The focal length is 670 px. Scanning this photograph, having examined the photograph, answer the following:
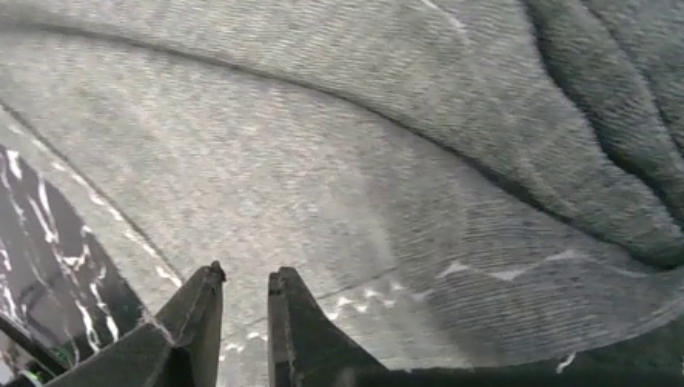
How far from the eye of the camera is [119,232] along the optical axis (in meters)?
0.29

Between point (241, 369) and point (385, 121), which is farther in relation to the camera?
point (241, 369)

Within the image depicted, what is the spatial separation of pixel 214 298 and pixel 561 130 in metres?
0.08

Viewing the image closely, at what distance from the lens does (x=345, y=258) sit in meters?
0.21

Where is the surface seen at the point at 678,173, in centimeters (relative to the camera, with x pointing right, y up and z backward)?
(6.7, 0.4, -14.2)

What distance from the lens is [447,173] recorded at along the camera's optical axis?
176 mm

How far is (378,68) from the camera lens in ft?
0.58

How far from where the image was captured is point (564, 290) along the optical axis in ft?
0.54

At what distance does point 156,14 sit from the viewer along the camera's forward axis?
22.3 centimetres

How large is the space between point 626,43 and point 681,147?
0.02 metres

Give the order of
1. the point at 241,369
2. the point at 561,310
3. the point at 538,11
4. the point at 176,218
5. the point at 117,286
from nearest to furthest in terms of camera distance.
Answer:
the point at 538,11
the point at 561,310
the point at 176,218
the point at 241,369
the point at 117,286

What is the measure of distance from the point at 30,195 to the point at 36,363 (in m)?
0.21

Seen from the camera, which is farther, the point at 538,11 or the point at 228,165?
the point at 228,165

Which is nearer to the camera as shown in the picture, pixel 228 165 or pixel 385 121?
pixel 385 121

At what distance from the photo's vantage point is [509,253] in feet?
0.56

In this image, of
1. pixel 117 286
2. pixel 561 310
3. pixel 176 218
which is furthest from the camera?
pixel 117 286

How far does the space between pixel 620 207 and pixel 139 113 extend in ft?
0.52

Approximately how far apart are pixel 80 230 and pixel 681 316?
11.53 inches

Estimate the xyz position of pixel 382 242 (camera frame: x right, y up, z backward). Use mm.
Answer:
(11, -15, -199)

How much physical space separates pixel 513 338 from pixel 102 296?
0.27 meters

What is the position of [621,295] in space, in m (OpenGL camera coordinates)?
(0.062, -0.023, -0.157)

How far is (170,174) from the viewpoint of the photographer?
244 mm

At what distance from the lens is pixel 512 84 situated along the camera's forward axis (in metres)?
0.15
